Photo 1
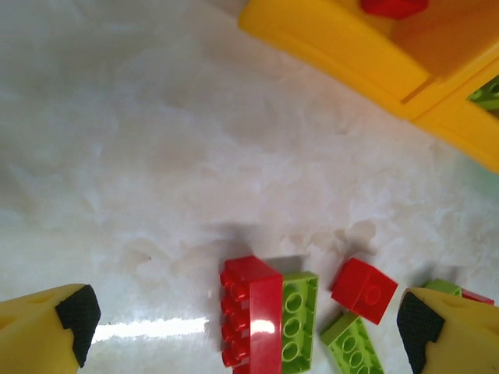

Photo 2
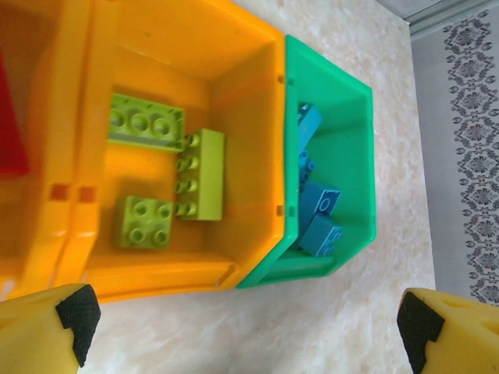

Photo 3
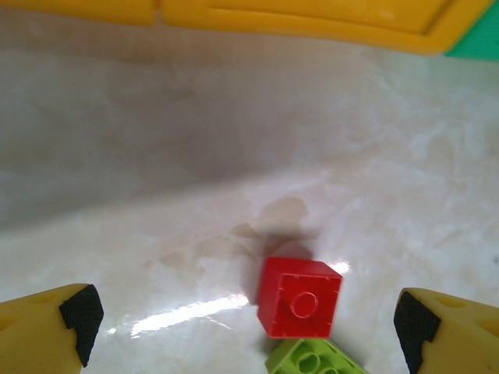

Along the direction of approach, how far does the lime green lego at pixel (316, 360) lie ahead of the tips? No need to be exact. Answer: About 35 millimetres
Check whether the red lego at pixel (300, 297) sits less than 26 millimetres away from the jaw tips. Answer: No
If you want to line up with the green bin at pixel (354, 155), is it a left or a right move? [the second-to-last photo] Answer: Right
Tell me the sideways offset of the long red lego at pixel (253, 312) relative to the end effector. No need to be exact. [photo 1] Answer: Right 4 millimetres
